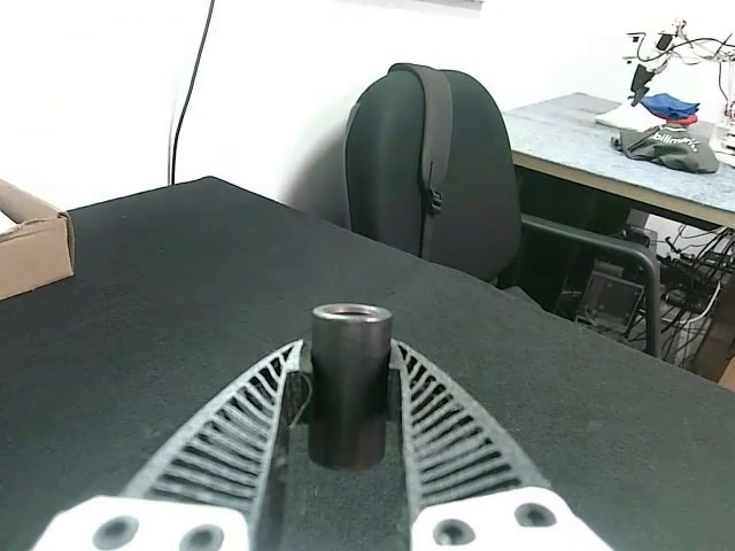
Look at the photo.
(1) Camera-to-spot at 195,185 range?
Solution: It's about 62.3 cm away.
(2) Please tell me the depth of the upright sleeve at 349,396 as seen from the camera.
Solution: Roughly 12.7 cm from the viewpoint.
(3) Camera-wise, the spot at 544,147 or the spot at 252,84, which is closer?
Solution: Looks like the spot at 252,84.
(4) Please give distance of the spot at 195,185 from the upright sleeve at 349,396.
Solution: I get 54.9 cm.
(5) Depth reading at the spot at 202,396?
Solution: Depth: 31.0 cm.
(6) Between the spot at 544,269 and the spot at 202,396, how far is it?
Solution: That's roughly 121.6 cm.
